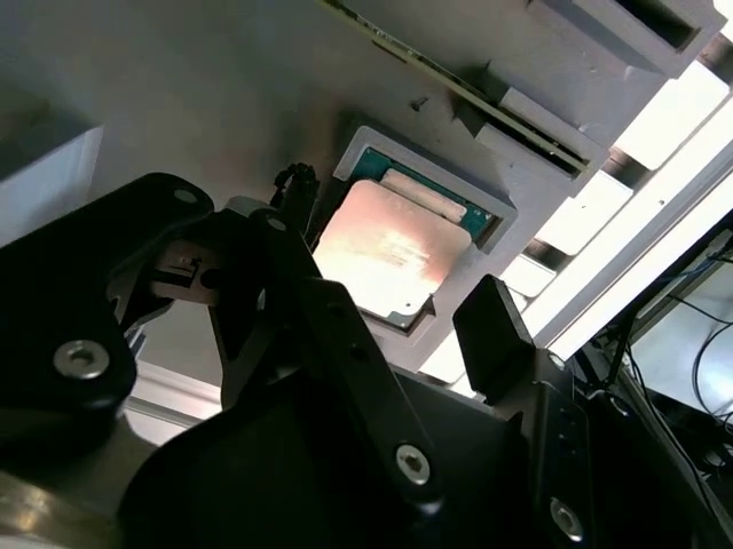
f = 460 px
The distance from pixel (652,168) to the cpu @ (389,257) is 9.6 cm.
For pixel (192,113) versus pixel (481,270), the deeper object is pixel (481,270).
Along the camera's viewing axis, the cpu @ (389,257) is 14.6 cm out.
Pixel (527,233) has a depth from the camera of 16.0 cm.
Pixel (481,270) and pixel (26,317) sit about 13.9 cm from each other.
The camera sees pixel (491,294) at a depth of 14.9 cm.
